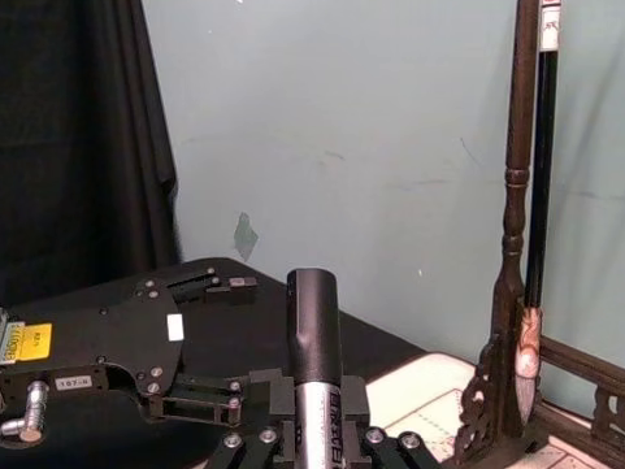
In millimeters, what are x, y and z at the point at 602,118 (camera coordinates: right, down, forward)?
(196, -78, 351)

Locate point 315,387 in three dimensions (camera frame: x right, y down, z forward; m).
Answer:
(0.001, 0.047, 0.156)

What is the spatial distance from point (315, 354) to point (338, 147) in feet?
1.393

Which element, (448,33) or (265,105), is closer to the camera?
(448,33)

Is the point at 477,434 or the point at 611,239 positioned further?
the point at 611,239

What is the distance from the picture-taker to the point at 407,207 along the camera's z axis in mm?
507

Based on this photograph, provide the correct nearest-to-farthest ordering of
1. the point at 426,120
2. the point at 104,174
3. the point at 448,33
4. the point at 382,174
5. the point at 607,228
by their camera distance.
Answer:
the point at 607,228, the point at 448,33, the point at 426,120, the point at 382,174, the point at 104,174

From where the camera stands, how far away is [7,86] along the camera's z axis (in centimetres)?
74.4

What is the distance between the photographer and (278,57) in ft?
1.998

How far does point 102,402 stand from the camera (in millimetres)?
445

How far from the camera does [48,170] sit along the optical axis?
0.804 metres

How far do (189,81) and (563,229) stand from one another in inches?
23.65

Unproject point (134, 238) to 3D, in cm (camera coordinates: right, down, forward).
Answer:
(-30.0, 0.7, 85.0)

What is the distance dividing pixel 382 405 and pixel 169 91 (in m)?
0.643

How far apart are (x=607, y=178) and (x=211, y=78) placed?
1.805 ft

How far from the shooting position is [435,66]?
44.7 centimetres

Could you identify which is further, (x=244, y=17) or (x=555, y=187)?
(x=244, y=17)

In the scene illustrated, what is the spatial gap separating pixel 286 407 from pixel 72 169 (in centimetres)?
80.0

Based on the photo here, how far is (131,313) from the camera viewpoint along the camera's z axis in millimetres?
292

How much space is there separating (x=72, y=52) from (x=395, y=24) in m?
0.585

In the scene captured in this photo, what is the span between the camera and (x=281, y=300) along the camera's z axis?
2.118ft

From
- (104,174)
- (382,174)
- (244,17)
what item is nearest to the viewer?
(382,174)

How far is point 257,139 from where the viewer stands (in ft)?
2.233
